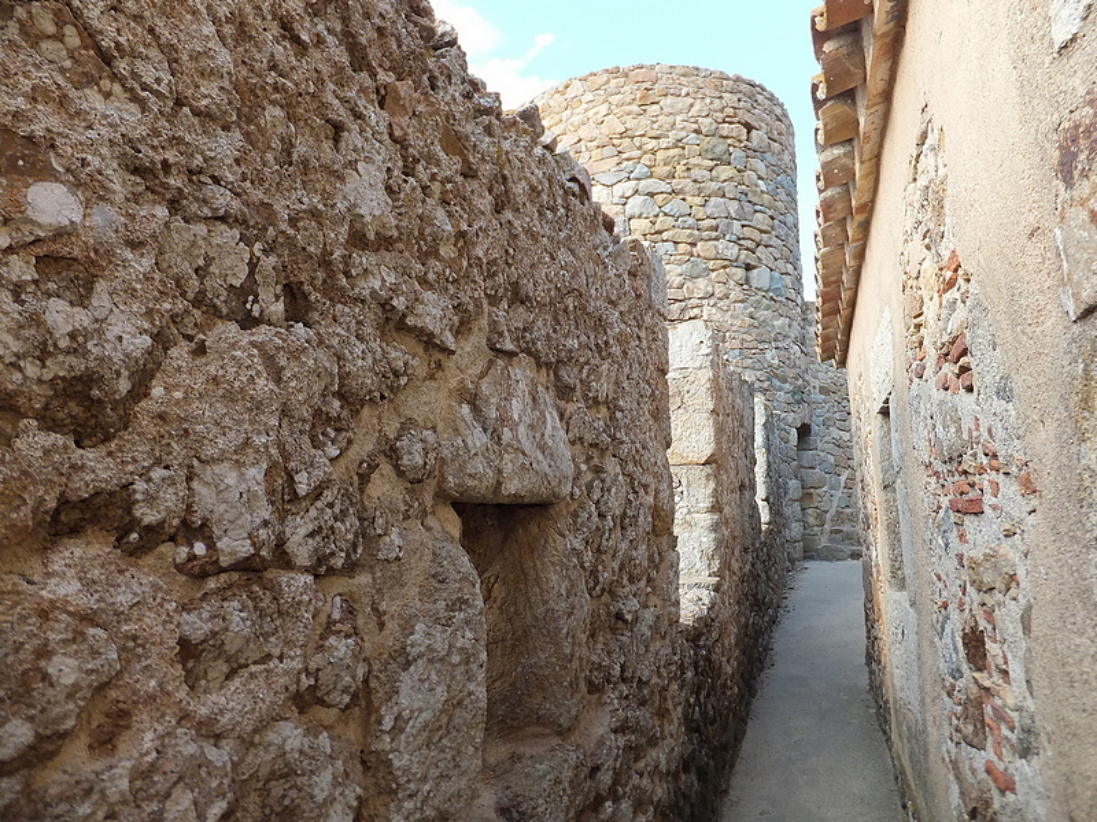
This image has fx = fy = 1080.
How far is it from the stone block at <691, 417> over to the niche in stone wall at <529, 615> in metres? Just the number.
1.67
Is the gap between the camera and the stone block at <691, 417> smaller than 2 meters? Answer yes or no.
No
What's the distance from my viewpoint to pixel <438, 50> in metres? Just the number.
2.05
What depth would a depth sensor at the camera report for the niche in stone wall at <529, 615> in metres? Just the number.
2.23
Is pixel <853, 52> at less than 4 meters from the camera? Answer yes or no.
Yes
Quick one: depth of pixel <240, 107> in metres? Just the number.
1.68
